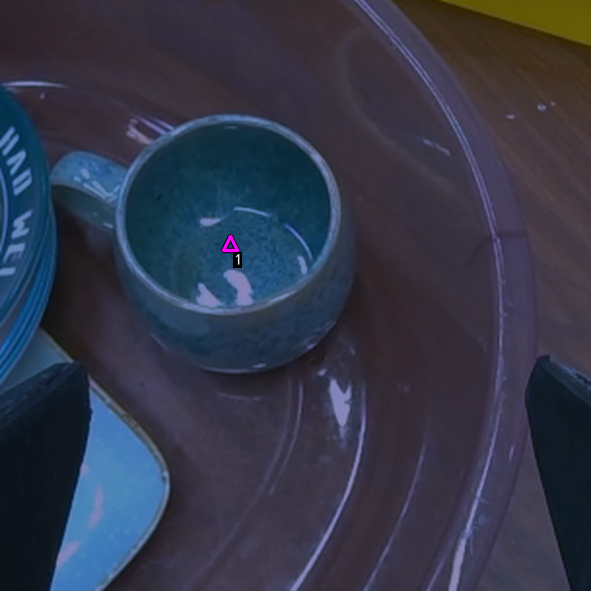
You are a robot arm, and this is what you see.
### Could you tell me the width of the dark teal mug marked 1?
98 millimetres

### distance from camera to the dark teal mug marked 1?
387 millimetres

